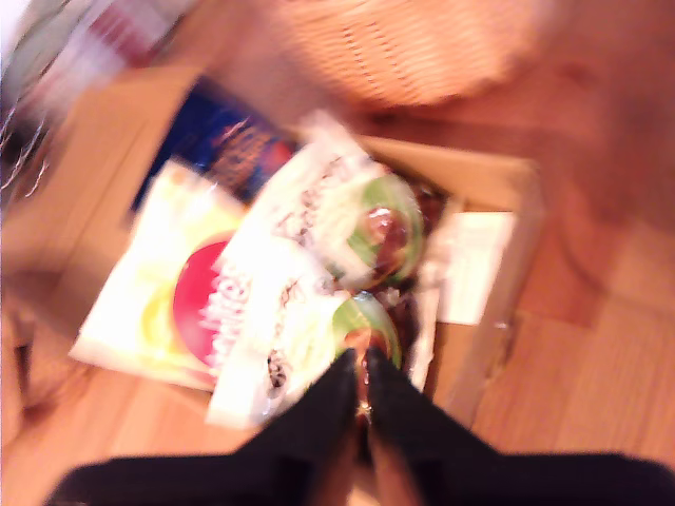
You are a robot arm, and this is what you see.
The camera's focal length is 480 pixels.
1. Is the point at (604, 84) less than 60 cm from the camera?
yes
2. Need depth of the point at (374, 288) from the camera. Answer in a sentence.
In this image, the depth of the point at (374, 288) is roughly 31.2 cm.
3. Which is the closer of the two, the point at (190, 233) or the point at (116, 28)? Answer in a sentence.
Comparing the point at (190, 233) and the point at (116, 28), the smaller distance from the camera belongs to the point at (190, 233).
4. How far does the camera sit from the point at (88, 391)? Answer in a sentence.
Relative to the camera, the point at (88, 391) sits at a depth of 44.5 cm.
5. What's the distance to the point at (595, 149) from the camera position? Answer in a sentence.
The camera sees the point at (595, 149) at a depth of 32.1 cm.
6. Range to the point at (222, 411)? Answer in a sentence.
The camera is separated from the point at (222, 411) by 29.9 cm.
